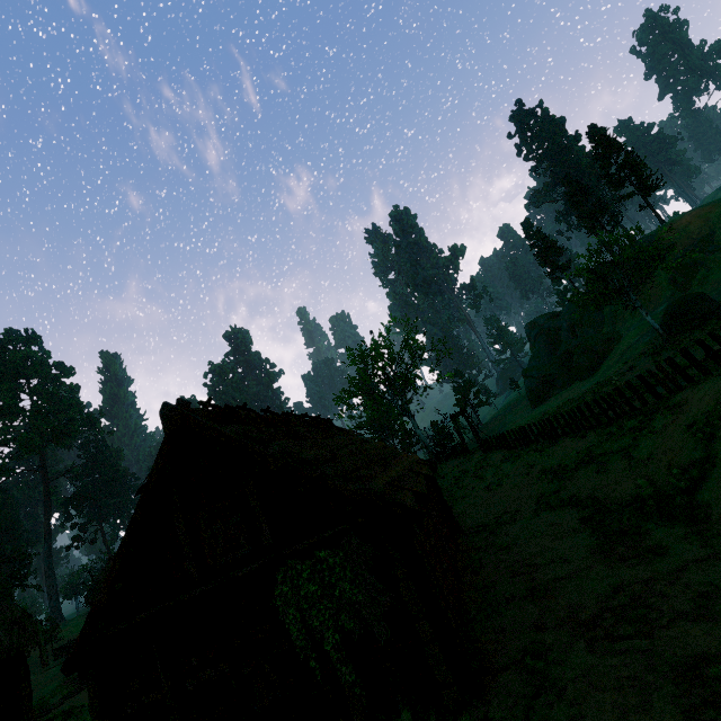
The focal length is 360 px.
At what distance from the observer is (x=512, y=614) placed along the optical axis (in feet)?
28.6

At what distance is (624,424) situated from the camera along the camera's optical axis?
15.3m

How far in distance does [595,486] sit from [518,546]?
4310mm

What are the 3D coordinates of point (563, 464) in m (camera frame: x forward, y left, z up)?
(16.80, -9.47, -4.86)

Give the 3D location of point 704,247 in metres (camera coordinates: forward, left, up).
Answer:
(36.31, -34.67, 11.40)

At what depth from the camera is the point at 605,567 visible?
29.2 ft

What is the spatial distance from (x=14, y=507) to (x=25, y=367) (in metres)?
26.3

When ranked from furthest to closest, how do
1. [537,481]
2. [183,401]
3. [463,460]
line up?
1. [463,460]
2. [537,481]
3. [183,401]

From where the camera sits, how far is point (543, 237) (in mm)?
61594

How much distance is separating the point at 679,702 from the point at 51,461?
106 metres

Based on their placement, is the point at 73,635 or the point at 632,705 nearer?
the point at 632,705

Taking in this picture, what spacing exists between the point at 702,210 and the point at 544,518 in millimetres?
44643

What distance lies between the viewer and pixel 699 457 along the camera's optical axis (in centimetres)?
1041

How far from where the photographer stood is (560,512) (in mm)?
14031

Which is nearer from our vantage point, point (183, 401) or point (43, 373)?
point (183, 401)

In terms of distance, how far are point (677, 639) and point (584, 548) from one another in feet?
15.3

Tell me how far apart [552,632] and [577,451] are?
11364 mm

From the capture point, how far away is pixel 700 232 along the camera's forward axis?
37.4 meters

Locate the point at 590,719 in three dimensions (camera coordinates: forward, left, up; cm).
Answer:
(524, -335, -522)

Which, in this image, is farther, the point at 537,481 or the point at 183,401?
the point at 537,481

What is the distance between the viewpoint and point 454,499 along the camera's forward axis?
23000mm

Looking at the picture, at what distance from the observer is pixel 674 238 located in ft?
130

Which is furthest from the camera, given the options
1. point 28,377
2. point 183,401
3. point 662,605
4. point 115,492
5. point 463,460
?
point 115,492
